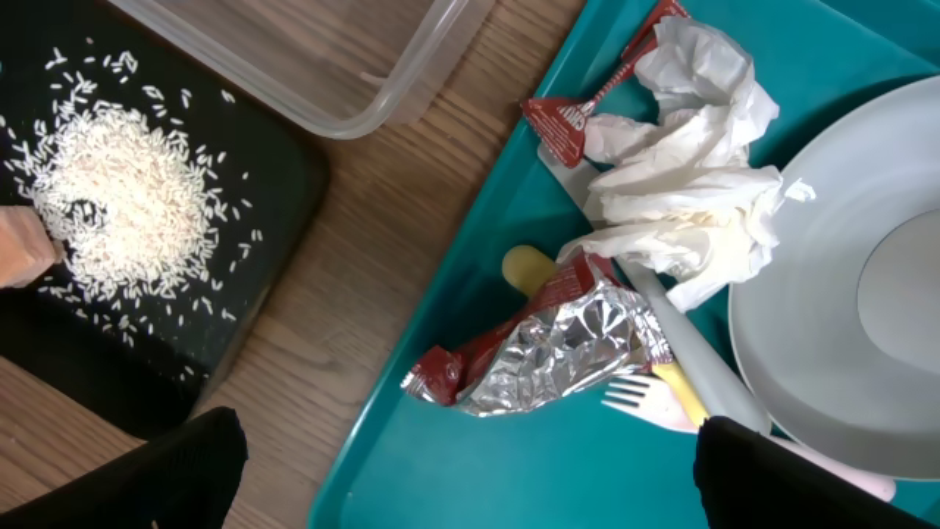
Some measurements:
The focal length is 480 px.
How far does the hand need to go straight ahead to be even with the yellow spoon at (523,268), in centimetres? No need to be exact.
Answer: 15 cm
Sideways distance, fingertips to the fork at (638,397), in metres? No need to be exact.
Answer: 0.09 m to the right
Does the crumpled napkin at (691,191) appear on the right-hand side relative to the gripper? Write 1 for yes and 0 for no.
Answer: 1
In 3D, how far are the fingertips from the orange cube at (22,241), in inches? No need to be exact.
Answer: 12 in
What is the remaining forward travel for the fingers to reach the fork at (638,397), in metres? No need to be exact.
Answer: 0.12 m
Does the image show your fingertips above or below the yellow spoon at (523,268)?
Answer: below
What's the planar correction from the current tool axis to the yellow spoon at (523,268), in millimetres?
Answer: 27 mm to the right; 36 mm down
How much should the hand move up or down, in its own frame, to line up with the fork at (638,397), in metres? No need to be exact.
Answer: 0.10 m down
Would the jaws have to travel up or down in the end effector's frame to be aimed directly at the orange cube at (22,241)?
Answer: down
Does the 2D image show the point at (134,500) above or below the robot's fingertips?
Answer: below
